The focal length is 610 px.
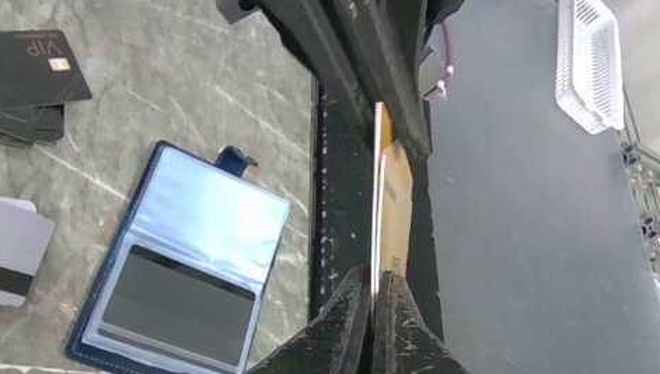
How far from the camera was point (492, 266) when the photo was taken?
570 millimetres

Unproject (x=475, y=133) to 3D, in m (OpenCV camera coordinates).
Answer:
(0.161, -0.058, 0.652)

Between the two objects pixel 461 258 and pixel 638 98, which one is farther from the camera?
pixel 638 98

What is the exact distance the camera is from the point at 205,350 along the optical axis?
14.84 inches

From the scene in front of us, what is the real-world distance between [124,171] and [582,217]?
0.526 metres

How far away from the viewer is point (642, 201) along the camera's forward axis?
80.5cm

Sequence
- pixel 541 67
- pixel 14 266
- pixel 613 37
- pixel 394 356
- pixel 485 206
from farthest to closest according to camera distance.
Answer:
pixel 613 37 → pixel 541 67 → pixel 485 206 → pixel 14 266 → pixel 394 356

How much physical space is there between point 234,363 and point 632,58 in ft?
4.053

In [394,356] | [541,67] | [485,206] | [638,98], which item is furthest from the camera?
[638,98]

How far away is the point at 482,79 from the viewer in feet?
2.332

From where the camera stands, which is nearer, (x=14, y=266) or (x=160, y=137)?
(x=14, y=266)

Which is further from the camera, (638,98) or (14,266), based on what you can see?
(638,98)

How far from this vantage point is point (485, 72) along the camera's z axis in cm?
72.2

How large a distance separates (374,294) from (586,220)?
2.158ft

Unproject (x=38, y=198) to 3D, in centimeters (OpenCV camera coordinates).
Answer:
(-17.1, 0.7, 38.2)

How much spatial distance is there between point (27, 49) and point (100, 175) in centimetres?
9.0

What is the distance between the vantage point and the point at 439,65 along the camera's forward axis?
660mm

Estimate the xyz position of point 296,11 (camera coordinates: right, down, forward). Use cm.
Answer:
(-0.8, -4.3, 15.2)

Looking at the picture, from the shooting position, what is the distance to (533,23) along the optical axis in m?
0.853

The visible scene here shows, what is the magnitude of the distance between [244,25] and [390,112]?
1.353 ft

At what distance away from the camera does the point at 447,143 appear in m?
0.616

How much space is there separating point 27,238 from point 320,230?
20.5 centimetres

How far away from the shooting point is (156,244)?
397mm
